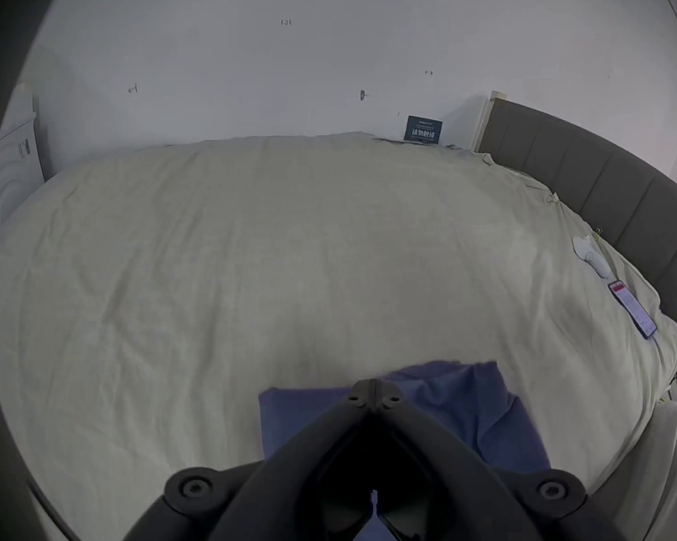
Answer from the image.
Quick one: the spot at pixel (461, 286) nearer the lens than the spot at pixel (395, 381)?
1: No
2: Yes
1: No
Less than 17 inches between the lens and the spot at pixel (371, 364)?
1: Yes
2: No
1: Yes
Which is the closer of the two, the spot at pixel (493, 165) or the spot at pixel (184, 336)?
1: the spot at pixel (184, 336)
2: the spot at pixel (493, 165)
1: the spot at pixel (184, 336)
